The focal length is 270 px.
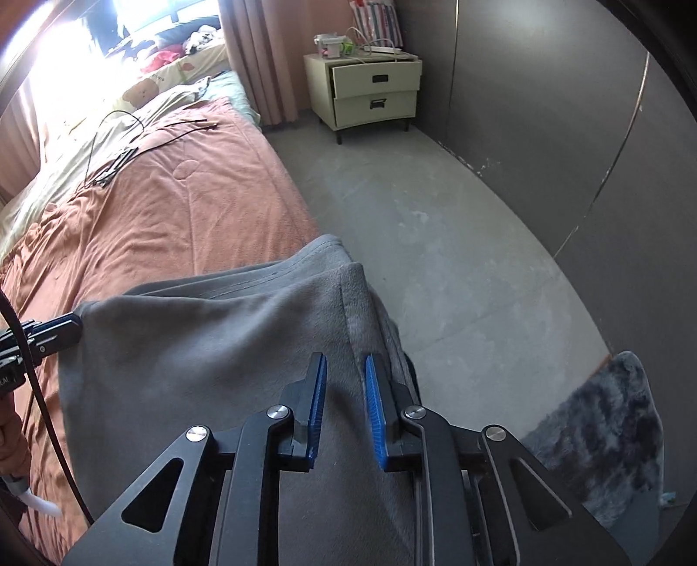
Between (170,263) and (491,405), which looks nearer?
(170,263)

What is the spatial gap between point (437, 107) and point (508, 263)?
84.7 centimetres

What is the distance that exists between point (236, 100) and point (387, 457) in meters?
1.044

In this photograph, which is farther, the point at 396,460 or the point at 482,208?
the point at 482,208

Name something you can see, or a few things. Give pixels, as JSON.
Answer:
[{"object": "cream nightstand", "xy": [370, 94]}]

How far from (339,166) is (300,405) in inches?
47.61

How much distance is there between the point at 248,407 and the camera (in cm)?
14.3

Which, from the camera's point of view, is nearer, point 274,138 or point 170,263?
point 170,263

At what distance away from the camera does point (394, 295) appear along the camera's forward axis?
0.822 metres

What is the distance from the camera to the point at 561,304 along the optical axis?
29.64 inches

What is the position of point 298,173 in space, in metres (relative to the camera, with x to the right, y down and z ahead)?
(-0.207, -0.537, 1.137)

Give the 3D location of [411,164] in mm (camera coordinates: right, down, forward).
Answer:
(297, -585, 1124)

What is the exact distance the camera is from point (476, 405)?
64.2cm

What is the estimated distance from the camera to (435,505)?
46 mm

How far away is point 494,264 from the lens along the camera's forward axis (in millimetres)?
853

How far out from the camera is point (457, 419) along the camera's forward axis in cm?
63.1

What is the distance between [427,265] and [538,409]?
1.883 ft

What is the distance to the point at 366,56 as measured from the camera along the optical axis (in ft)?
2.841
